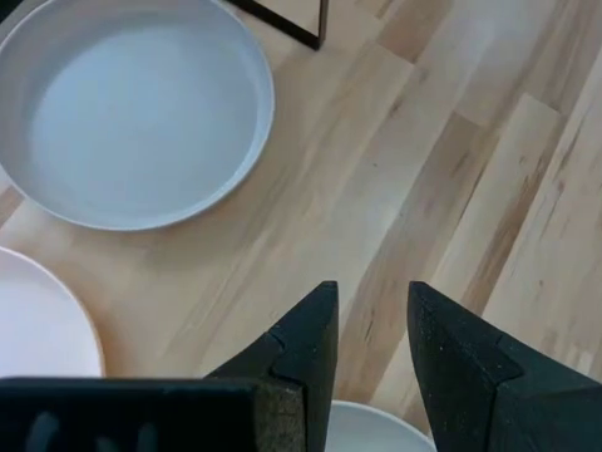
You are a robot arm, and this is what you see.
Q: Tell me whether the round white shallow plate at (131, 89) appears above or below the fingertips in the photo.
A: above
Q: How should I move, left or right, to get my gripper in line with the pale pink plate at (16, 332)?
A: left
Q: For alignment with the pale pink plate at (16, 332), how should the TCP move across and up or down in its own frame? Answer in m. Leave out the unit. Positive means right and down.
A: [-0.214, 0.091]
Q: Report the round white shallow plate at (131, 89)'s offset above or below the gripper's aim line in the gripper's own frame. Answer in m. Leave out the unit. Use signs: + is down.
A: -0.051
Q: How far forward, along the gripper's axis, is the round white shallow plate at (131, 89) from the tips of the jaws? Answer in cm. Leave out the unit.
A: 21.3
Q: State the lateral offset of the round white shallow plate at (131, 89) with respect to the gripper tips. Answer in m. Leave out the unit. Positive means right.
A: -0.164
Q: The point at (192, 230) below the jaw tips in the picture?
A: no
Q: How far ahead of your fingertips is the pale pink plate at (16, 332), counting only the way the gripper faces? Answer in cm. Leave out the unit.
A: 11.7
